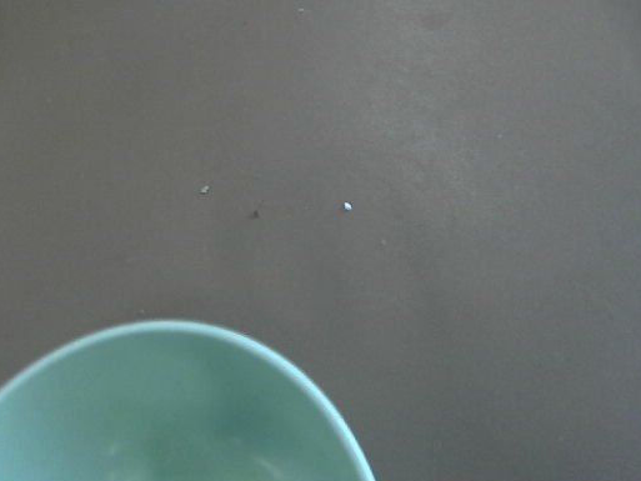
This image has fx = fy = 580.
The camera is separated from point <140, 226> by 0.241 m.
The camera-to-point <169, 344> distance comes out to 0.182 m.
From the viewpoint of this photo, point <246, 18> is 0.269 m away.
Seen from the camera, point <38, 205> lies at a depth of 0.257 m.
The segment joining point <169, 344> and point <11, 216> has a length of 0.125 m.
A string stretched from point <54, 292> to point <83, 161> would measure 0.061 m.
